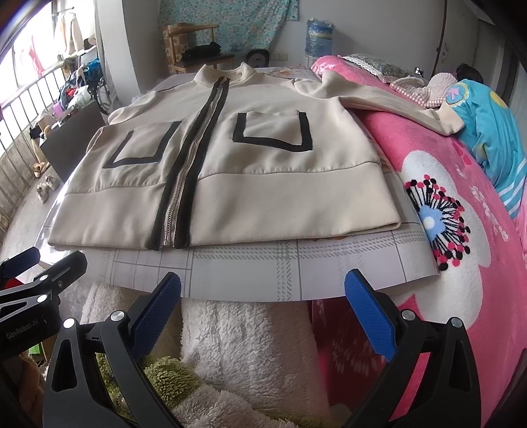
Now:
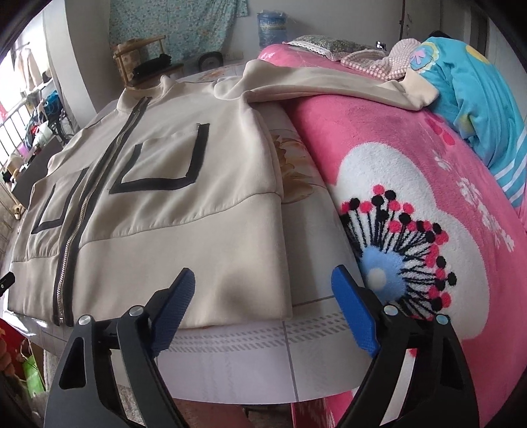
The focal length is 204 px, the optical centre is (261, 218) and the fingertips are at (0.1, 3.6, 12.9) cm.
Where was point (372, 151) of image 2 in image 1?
[422, 156]
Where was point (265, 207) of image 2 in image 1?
[377, 170]
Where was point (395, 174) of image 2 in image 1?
[435, 171]
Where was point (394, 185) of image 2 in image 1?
[435, 176]
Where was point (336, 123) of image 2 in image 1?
[399, 135]
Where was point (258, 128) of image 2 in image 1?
[359, 126]
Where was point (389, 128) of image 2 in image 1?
[430, 144]
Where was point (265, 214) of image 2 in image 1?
[377, 173]
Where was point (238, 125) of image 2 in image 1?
[334, 119]
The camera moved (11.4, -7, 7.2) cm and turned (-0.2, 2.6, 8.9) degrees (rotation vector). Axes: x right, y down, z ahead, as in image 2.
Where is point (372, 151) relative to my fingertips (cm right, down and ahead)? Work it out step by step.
Match in image 1: (422, 156)
Lens distortion: too large to triangulate
Estimated depth ~ 17.3 cm
Right of the camera ~ 11.1 cm
Down from the camera ~ -6.6 cm
From the fingertips = (right, down, depth) - fingertips = (11.1, -6.6, 17.3) - (0.1, 3.6, 12.9) = (11.0, -10.2, 4.4) cm
Would the fingertips close on that exact spot? no
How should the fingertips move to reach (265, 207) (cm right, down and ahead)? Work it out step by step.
Match in image 1: (377, 170)
Lens distortion: too large to triangulate
Estimated depth ~ 14.3 cm
Right of the camera = (x - centre x) * depth / focal length = (265 - 261) * 14.3 / 204 = 0.3 cm
Down from the camera = (y - centre y) * depth / focal length = (207 - 218) * 14.3 / 204 = -0.8 cm
From the fingertips = (right, down, depth) - fingertips = (0.3, -0.8, 14.3) - (0.1, 3.6, 12.9) = (0.2, -4.4, 1.4) cm
Would the fingertips close on that exact spot? no
